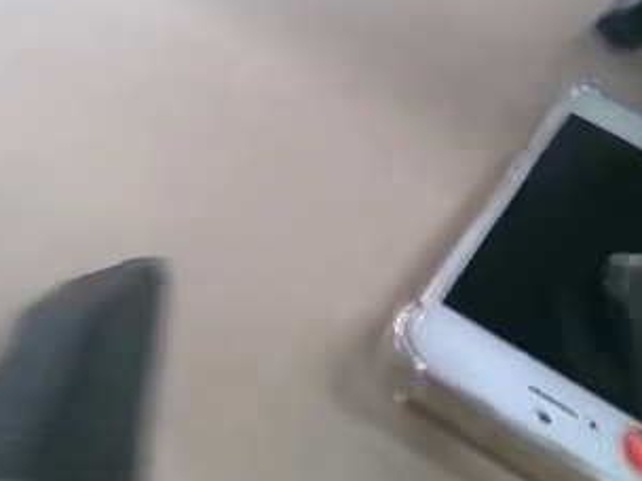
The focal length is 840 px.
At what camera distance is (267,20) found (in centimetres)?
21.0

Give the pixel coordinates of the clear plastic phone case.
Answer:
[520, 452]

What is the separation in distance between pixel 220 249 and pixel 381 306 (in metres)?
0.03

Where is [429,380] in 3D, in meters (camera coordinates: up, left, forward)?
(-0.023, -0.018, 0.135)

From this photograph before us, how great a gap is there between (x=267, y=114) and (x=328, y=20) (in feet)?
0.16

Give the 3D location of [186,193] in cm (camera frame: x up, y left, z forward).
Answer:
(0.9, 2.5, 15.6)

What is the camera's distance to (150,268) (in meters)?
0.11

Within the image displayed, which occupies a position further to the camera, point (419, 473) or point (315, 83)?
point (315, 83)

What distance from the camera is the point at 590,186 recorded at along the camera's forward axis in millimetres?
183

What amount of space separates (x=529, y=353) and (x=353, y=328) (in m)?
0.03

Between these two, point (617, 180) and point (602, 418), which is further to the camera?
point (617, 180)

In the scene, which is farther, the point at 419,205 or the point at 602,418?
the point at 419,205

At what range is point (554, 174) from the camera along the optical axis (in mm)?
183

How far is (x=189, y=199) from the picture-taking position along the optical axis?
15.5 cm

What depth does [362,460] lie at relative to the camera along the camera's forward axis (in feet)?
0.41

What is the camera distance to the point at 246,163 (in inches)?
6.57

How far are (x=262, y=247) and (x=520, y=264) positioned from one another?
49 millimetres

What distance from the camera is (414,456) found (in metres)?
0.13
